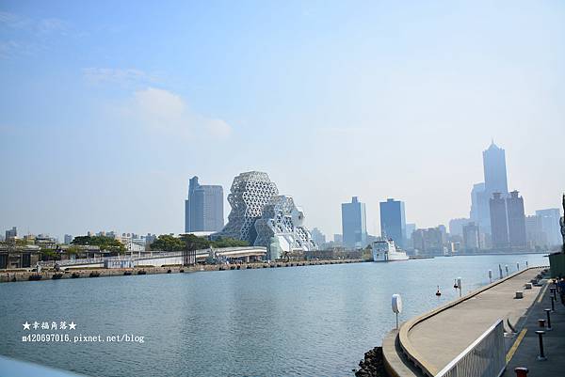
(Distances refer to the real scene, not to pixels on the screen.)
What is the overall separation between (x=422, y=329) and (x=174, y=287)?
39535 millimetres

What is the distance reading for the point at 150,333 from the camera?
68.2 ft

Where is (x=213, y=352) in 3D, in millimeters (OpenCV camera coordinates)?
(-2407, 5699, 17062)

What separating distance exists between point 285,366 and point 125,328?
34.0ft

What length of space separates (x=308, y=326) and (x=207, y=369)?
804cm

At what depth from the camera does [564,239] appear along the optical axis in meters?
28.2

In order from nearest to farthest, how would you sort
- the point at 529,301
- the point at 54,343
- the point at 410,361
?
the point at 410,361
the point at 54,343
the point at 529,301

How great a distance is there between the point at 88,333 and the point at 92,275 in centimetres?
5680

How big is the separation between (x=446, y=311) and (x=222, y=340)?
8.94 metres

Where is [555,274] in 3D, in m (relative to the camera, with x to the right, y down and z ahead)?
(14.34, 4.51, 25.81)

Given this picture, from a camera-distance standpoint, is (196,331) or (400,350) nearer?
(400,350)

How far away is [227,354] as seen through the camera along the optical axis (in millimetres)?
16625

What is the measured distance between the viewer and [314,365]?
14.8 metres

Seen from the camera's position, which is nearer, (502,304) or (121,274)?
(502,304)

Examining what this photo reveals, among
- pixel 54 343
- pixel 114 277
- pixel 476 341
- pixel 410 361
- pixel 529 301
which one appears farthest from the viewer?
pixel 114 277

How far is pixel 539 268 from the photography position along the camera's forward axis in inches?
2314

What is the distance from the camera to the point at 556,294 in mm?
23344

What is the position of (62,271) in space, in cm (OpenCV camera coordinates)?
(-3224, 1215, 7194)

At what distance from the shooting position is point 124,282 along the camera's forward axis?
59.7 metres

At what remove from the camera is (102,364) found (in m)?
15.1

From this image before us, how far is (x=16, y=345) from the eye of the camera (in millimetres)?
18453

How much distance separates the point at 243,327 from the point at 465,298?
11.1 meters
